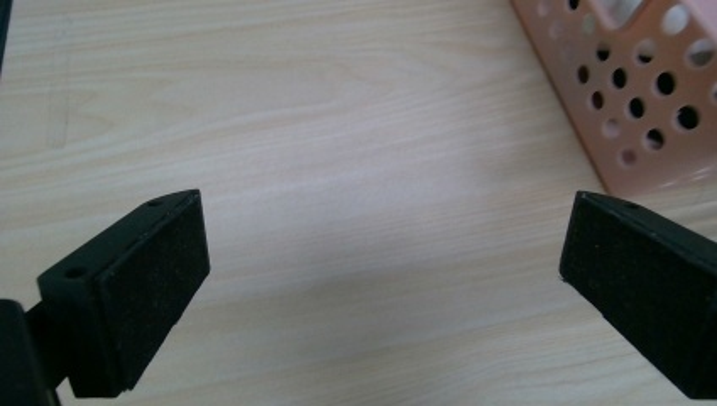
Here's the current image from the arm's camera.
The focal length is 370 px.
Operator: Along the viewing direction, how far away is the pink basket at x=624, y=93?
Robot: 15.3 cm.
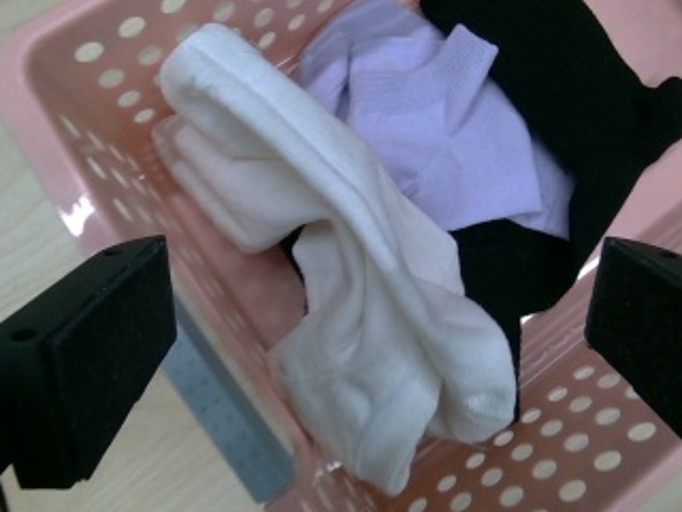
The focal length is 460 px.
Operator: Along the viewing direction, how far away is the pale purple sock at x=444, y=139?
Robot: 20.7 cm.
